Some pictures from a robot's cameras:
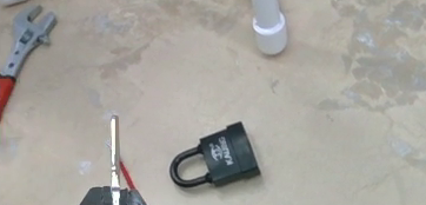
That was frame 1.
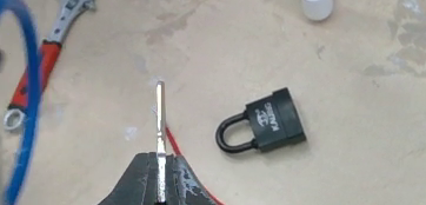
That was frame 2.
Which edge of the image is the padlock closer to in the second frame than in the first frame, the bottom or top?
top
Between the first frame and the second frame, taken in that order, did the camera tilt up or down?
down
